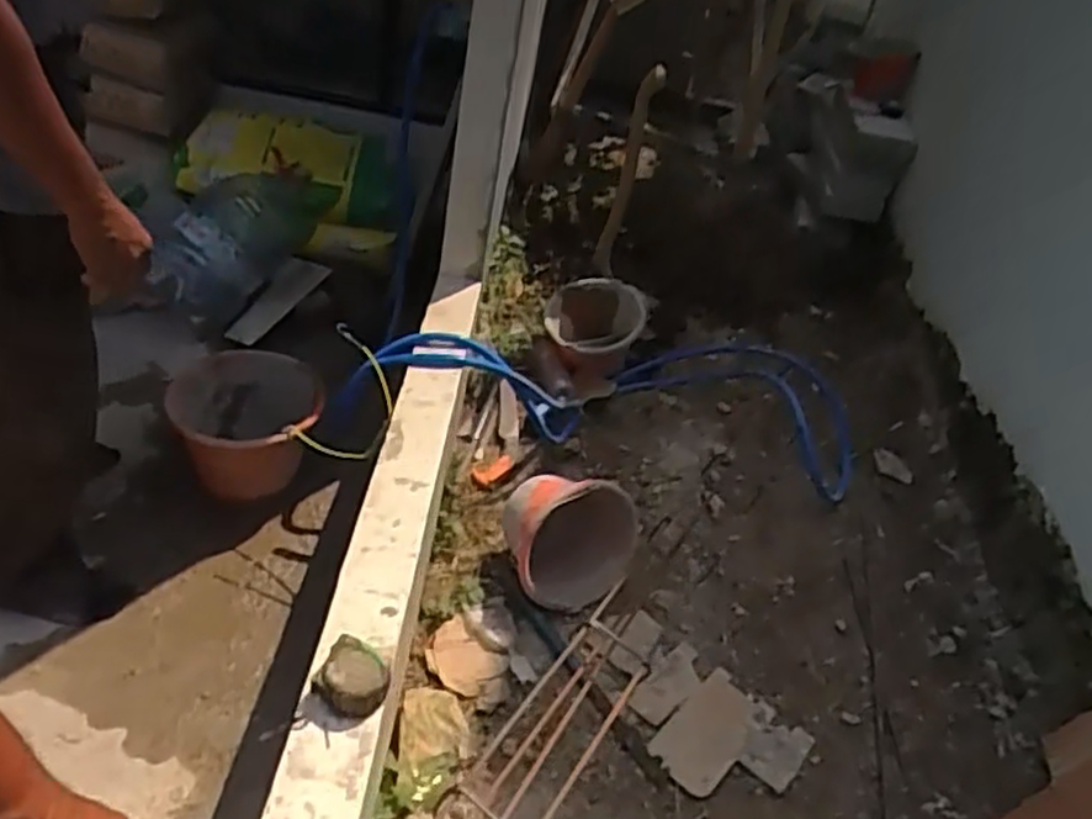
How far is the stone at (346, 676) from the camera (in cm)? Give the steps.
Endpoints: (373, 648), (334, 713)
Real span ≈ 8.6 cm
Apparent span = √((373 - 334)² + (713 - 648)²) = 76 px
Focal length ≈ 870 px
Distance = focal length · real span / apparent span = 870 · 8.6 / 76 = 98.4 cm
